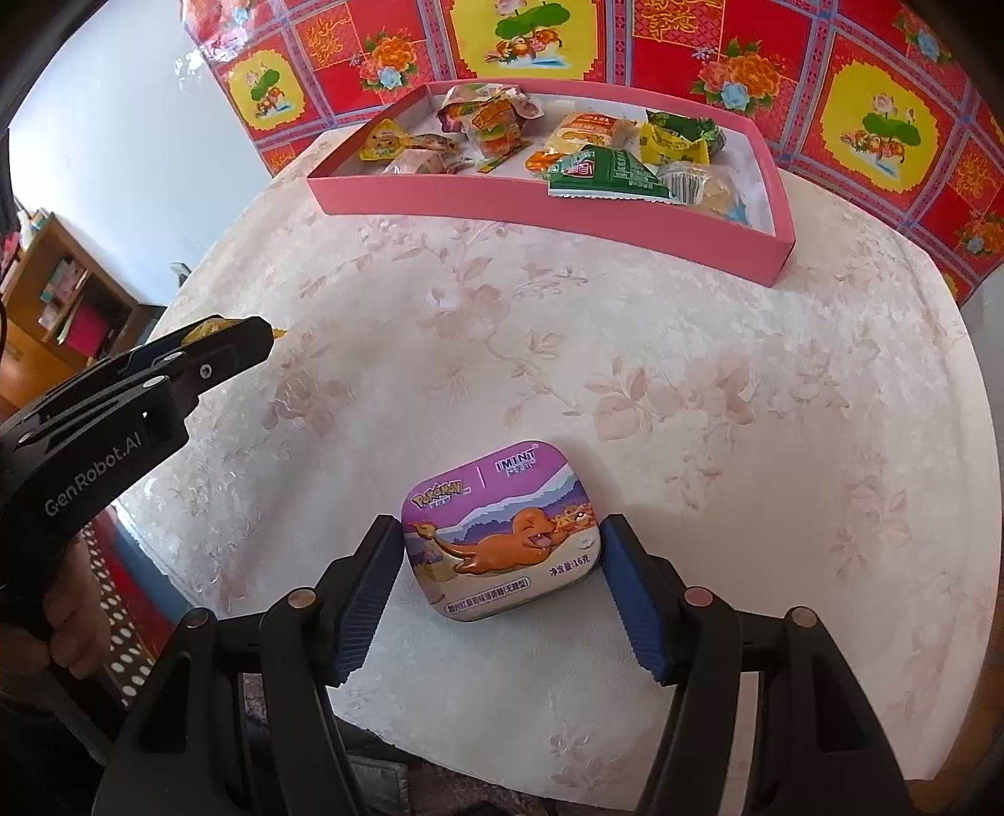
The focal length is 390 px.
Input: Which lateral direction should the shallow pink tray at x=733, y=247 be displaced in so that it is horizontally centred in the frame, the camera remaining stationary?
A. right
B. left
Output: B
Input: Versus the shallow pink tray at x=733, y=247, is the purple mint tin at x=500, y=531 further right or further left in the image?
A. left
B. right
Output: A
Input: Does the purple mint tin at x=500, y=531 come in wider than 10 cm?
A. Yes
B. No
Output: B
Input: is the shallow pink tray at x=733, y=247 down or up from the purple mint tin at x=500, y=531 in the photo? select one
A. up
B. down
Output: A
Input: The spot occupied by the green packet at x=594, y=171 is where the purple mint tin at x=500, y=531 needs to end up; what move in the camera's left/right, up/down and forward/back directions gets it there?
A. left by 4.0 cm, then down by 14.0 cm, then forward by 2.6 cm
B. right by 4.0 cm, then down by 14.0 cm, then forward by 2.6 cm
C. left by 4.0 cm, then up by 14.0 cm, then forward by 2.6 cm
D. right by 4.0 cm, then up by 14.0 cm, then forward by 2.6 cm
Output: D
